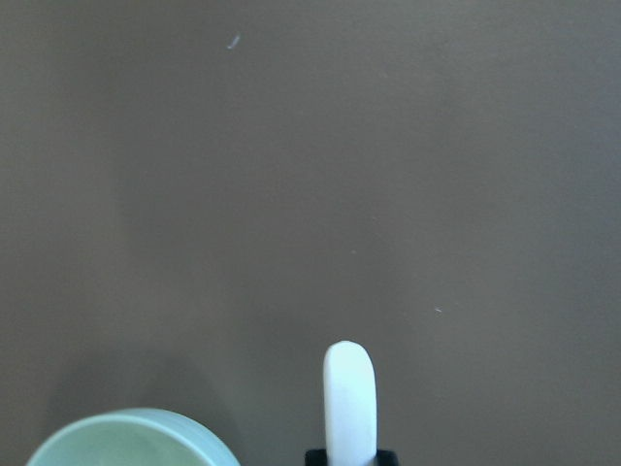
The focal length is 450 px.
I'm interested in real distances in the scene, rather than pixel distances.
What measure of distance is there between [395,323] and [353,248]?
4.9cm

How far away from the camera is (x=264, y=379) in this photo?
0.27 meters

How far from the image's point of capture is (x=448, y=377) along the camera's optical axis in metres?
0.25

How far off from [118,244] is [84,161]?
0.06 meters

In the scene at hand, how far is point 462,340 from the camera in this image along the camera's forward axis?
0.25 meters

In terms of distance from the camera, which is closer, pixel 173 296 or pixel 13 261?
pixel 173 296

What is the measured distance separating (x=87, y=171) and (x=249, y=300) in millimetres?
137

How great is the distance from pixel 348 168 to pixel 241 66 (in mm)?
92

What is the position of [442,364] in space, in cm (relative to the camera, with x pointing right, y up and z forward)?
(7.4, -7.5, 25.2)

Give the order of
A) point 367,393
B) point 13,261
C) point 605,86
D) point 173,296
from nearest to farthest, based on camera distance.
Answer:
point 367,393 → point 605,86 → point 173,296 → point 13,261

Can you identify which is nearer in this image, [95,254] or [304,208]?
[304,208]

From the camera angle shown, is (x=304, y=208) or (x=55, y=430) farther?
(x=55, y=430)

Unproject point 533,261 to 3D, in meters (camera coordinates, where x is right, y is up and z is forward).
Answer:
(0.120, -0.016, 0.244)

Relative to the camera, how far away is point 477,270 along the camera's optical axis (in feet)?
0.82

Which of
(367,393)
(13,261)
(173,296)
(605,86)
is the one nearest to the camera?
(367,393)

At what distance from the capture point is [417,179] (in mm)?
255

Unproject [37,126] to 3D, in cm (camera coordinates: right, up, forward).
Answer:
(-18.3, 7.0, 29.9)

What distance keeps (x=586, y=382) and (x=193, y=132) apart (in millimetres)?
265

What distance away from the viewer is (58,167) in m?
0.30

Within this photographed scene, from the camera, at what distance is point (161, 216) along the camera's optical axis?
0.28 m

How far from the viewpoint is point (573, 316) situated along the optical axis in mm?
240

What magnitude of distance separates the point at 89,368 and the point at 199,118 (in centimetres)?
17.6

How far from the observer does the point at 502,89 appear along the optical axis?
0.809 feet
